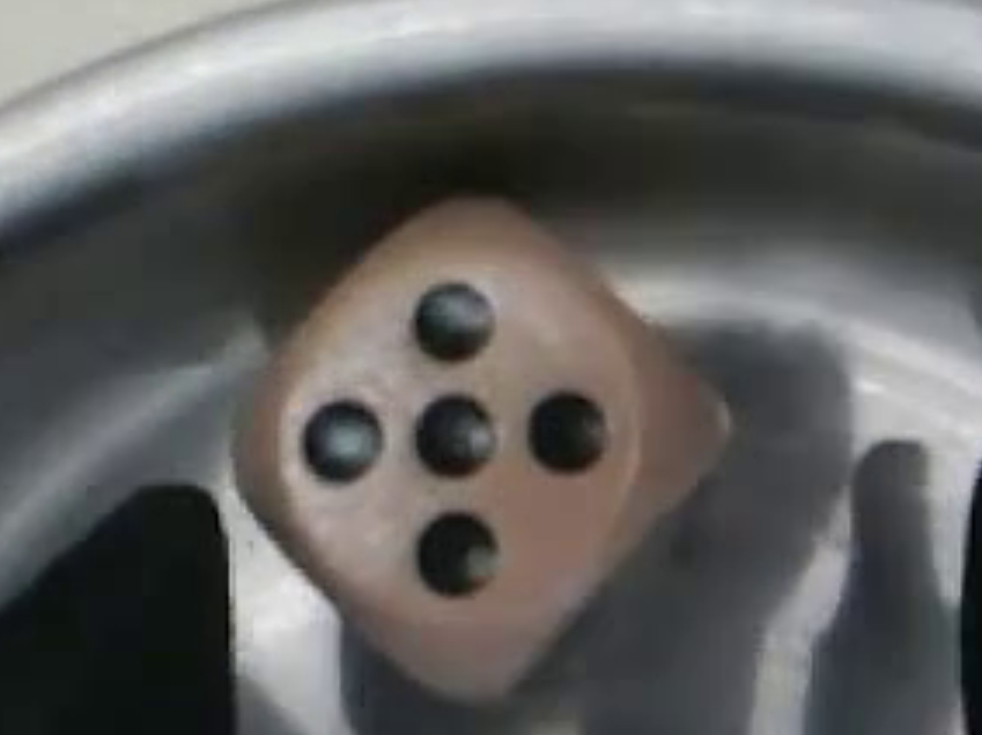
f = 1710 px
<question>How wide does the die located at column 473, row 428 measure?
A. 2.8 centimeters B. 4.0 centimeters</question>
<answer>A. 2.8 centimeters</answer>
